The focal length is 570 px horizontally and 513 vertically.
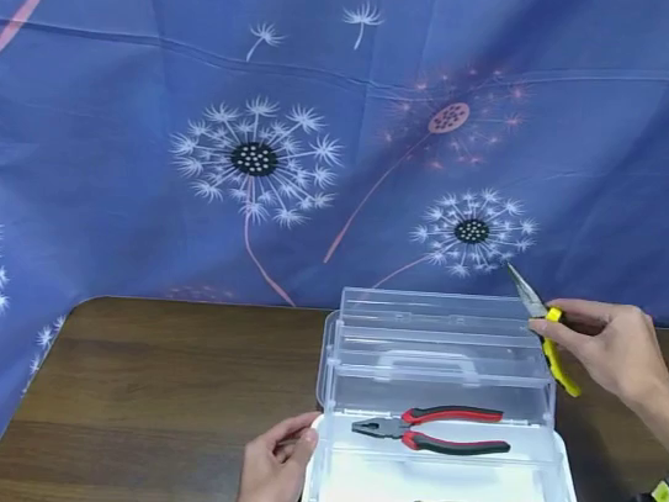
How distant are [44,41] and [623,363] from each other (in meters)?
0.58

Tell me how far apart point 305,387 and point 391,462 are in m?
0.14

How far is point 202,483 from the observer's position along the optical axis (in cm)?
63.3

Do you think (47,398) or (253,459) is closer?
(253,459)

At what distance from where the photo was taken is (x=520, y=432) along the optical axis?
0.62 m

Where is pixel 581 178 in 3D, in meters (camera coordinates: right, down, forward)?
(0.270, -0.087, 0.618)

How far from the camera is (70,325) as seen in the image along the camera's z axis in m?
0.80

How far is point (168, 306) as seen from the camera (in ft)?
2.77

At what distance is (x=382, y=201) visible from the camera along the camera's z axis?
65.3 centimetres

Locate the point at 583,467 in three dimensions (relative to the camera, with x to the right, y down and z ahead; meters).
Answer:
(0.304, 0.292, 0.680)

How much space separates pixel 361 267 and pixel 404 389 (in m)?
0.18

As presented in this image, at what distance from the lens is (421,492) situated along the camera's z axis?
61.9 cm

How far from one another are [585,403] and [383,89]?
1.717ft

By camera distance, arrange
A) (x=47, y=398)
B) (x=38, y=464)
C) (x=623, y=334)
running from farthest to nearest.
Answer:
(x=47, y=398)
(x=38, y=464)
(x=623, y=334)

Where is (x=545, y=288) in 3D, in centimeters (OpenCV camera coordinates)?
(28.5, 5.6, 76.5)

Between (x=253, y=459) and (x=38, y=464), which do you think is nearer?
(x=253, y=459)

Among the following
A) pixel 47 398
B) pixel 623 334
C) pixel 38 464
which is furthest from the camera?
pixel 47 398

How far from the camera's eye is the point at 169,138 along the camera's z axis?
0.58m

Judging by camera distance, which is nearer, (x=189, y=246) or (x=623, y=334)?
(x=623, y=334)

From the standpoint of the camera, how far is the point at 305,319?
823 millimetres

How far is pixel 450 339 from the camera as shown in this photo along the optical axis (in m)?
0.75

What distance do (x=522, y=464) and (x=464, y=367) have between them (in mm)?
147

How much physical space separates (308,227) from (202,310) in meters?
0.26
